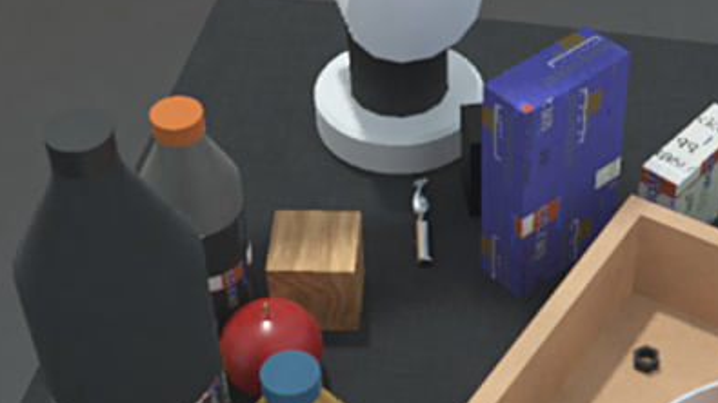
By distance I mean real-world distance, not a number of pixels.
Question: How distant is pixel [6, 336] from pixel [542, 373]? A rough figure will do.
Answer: about 138 centimeters

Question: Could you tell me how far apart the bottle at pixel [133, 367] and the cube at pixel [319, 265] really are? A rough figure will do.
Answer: about 26 centimeters

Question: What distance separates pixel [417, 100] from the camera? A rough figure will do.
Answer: about 111 centimeters

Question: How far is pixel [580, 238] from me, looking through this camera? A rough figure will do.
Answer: about 104 centimeters

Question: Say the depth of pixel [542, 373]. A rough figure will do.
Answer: about 92 centimeters

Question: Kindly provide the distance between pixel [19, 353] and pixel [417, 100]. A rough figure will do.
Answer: about 118 centimeters

